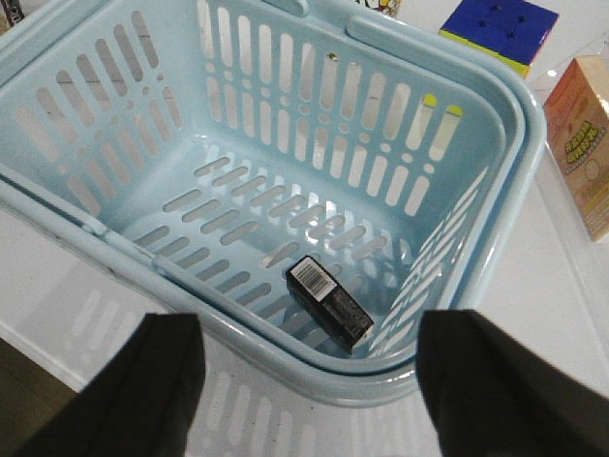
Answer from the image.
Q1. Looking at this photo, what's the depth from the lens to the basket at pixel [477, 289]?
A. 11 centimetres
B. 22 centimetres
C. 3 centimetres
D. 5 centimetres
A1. B

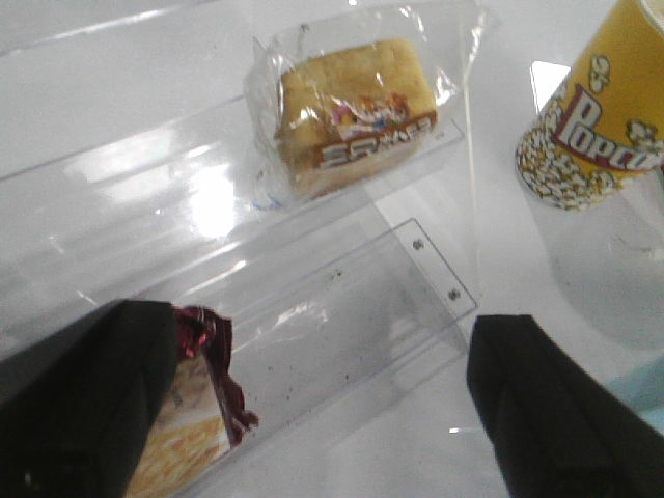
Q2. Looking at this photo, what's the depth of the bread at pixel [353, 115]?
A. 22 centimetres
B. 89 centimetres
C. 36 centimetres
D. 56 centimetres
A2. A

